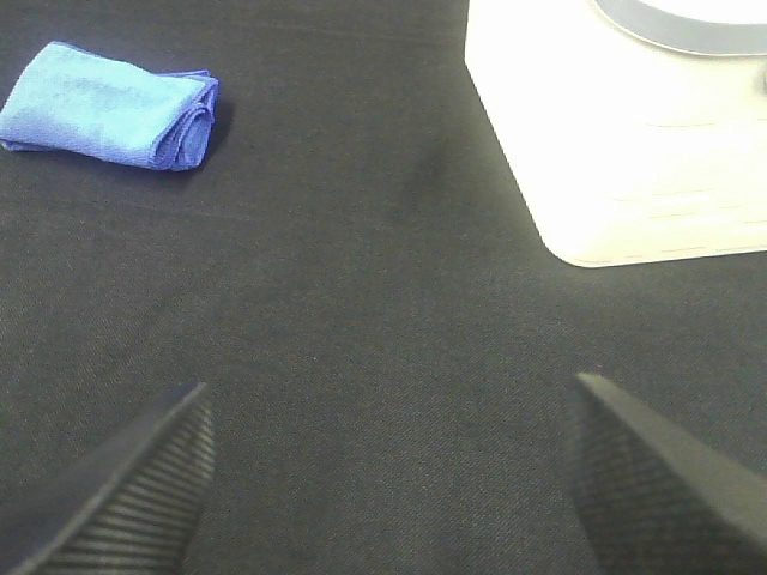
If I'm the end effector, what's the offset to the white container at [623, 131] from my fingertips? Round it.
14 centimetres to the right, 2 centimetres up, 25 centimetres forward.
